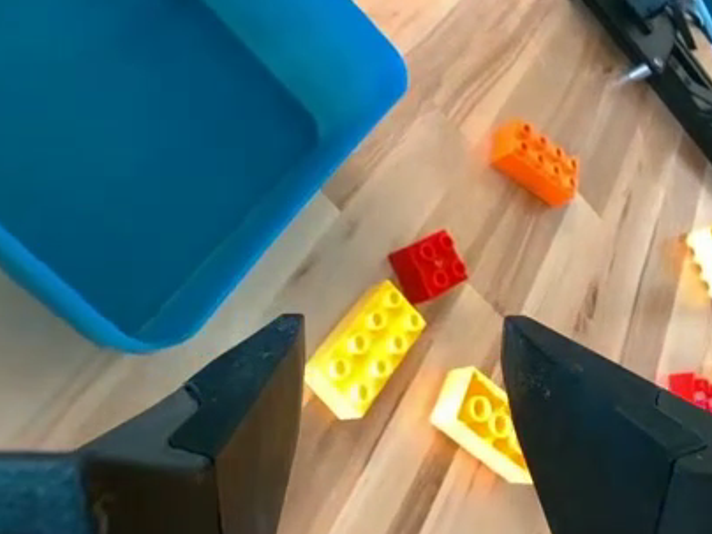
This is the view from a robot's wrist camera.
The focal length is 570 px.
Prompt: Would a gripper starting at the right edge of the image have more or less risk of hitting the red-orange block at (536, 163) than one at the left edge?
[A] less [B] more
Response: [B] more

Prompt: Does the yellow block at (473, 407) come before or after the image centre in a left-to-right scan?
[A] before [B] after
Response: [B] after

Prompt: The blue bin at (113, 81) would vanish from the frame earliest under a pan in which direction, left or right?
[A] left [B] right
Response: [B] right

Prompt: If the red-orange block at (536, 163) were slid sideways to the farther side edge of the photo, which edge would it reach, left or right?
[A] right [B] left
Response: [B] left

